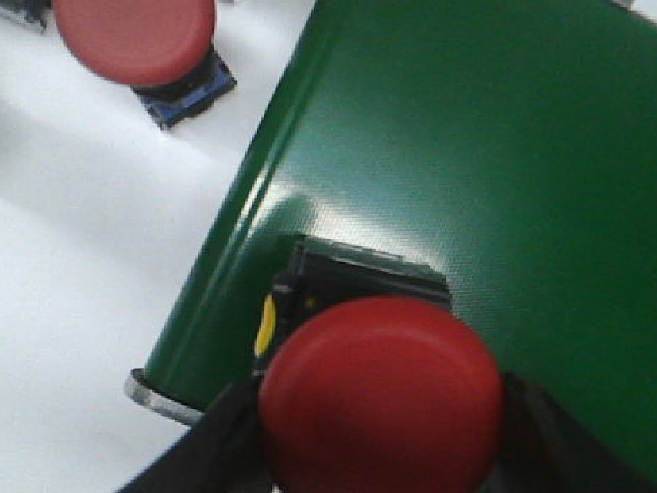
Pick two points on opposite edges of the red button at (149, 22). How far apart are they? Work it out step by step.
True size ≈ 3.7 cm
Opposite edges: (57, 22), (214, 22)
Apparent size = 214 - 57 = 157 px
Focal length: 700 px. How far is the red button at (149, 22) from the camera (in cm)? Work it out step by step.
Depth = focal length · true size / apparent size = 700 · 3.7 / 157 = 16.5 cm
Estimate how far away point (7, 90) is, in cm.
23.7
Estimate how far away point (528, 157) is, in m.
0.195
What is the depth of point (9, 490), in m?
0.244
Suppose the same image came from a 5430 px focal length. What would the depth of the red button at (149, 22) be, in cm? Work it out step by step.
Depth = focal length · true size / apparent size = 5430 · 3.7 / 157 = 128.0 cm
